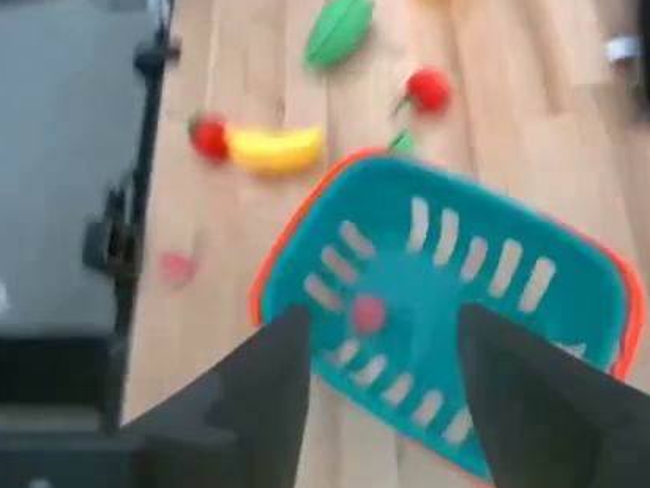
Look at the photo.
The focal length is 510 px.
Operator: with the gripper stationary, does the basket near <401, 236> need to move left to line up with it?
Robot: yes
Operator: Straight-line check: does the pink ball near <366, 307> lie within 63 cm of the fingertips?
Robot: yes
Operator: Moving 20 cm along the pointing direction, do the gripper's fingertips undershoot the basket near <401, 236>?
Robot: yes
